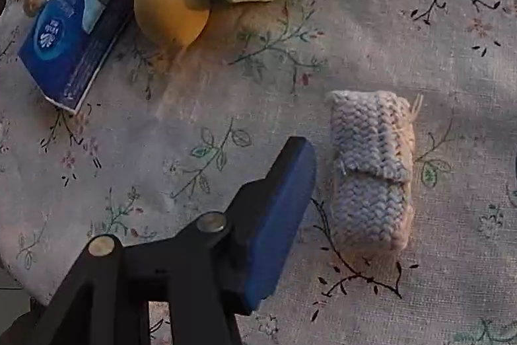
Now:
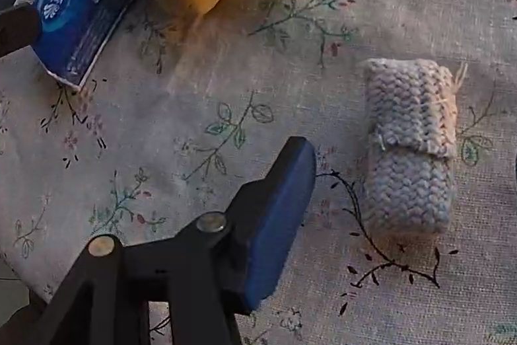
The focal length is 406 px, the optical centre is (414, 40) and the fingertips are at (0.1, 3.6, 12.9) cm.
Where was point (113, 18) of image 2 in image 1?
[104, 48]
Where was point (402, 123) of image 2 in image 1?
[361, 151]
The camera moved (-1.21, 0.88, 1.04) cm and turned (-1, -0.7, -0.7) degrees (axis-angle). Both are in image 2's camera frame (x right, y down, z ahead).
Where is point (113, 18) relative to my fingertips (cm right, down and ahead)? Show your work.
In image 1: (104, 48)
Lens distortion: too large to triangulate
Depth ~ 14.8 cm
Right of the camera ~ -13.8 cm
Down from the camera ~ -1.0 cm
Offset = (right, down, depth) - fingertips = (-13.8, -1.0, 14.8) - (0.1, 3.6, 12.9) = (-13.9, -4.6, 1.9) cm
Between the fingers? no
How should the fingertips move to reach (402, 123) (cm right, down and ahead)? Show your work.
In image 1: (361, 151)
Lens distortion: small
Corrected for the turn = (361, 151) rotated by (1, 0.7, 0.7) degrees = (365, 143)
Parallax in x = 365 - 402 = -37 px
Pixels from centre = 365 - 414 = -49 px
Depth = (focal length * move right - pixels from centre * move ahead) / parallax = (406 * (-1.21) - (-49) * 1.04) / (-37) = (-491.26 - (-50.96)) / (-37) = -440.3 / (-37) = 11.9 cm
Right of the camera = (x - centre x) * depth / focal length = (402 - 414) * 11.9 / 406 = -0.4 cm
Down from the camera = (y - centre y) * depth / focal length = (123 - 40) * 11.9 / 406 = 2.4 cm
Offset = (right, down, depth) - fingertips = (-0.4, 2.4, 11.9) - (0.1, 3.6, 12.9) = (-0.5, -1.2, -1.0) cm
Between the fingers? maybe
